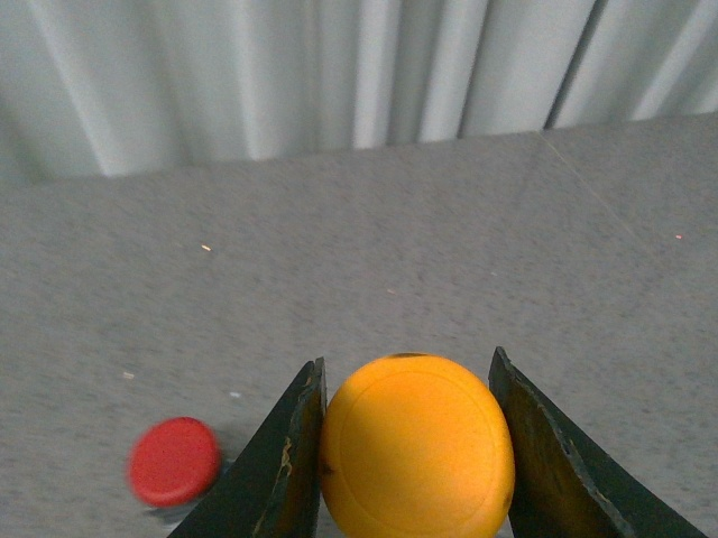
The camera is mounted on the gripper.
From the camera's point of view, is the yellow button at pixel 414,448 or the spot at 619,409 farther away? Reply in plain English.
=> Comparing the spot at 619,409 with the yellow button at pixel 414,448, the object at greater depth is the spot at 619,409.
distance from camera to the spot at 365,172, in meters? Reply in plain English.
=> The estimated depth of the spot at 365,172 from the camera is 0.470 meters.
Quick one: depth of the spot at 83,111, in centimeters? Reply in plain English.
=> The depth of the spot at 83,111 is 38.5 centimeters.
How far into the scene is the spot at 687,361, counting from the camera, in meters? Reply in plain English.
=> The distance between the lens and the spot at 687,361 is 0.336 meters.
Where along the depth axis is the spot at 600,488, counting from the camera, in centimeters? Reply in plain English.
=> The spot at 600,488 appears at a camera distance of 6.4 centimeters.
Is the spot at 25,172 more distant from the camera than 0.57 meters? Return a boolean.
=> false
